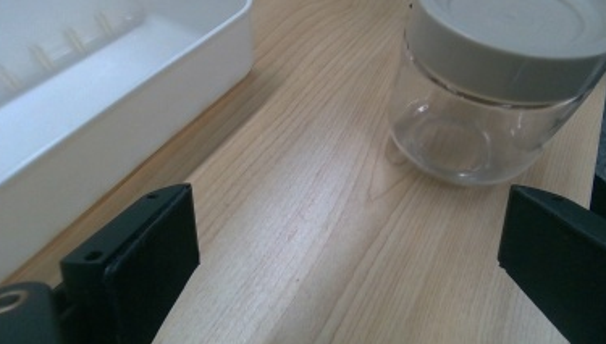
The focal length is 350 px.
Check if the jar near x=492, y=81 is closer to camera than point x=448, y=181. Yes
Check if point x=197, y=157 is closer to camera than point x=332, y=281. No
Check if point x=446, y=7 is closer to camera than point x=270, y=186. Yes
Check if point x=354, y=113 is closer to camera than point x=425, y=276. No
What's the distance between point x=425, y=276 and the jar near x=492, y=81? roughly 8.8 cm
